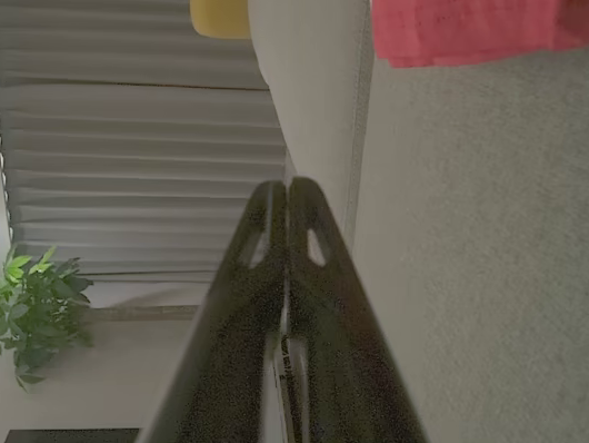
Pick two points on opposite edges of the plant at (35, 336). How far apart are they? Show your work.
True size ≈ 76.4 cm
Opposite edges: (35, 383), (37, 260)
Size in the image = √((37 - 35)² + (383 - 260)²) = 123 px
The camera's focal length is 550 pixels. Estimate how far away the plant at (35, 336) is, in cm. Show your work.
Distance = focal length · true size / size in the image = 550 · 76.4 / 123 = 341.6 cm
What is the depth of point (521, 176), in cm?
20.7
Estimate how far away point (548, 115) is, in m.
0.192
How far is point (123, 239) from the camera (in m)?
4.248
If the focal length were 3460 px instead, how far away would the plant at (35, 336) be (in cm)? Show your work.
Distance = focal length · true size / size in the image = 3460 · 76.4 / 123 = 2149.1 cm
